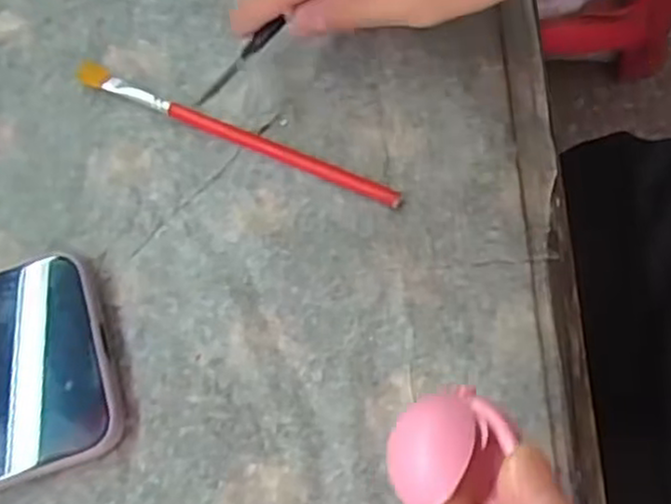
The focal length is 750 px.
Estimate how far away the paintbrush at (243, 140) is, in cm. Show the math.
Edges: (77, 68), (403, 199)
Actual size parallel to the image plane ≈ 14.0 cm
Size in pixels = √((403 − 77)² + (199 − 68)²) = 351 px
Distance from the camera = focal length × actual size / size in pixels = 750 × 14.0 / 351 = 29.9 cm
